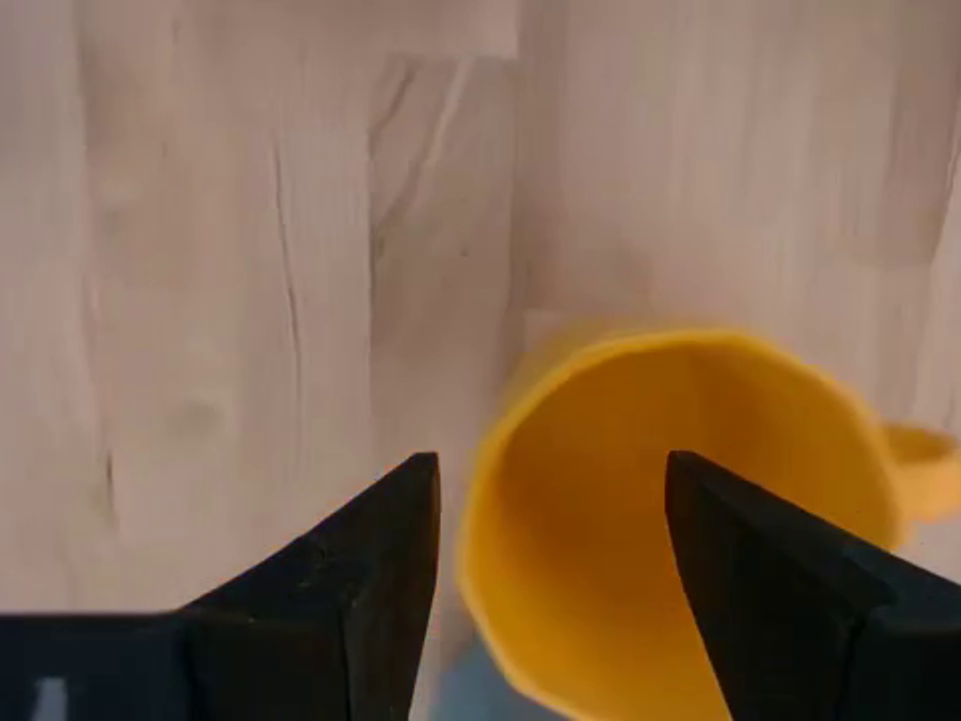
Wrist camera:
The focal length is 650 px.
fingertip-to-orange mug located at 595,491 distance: 12.1 centimeters
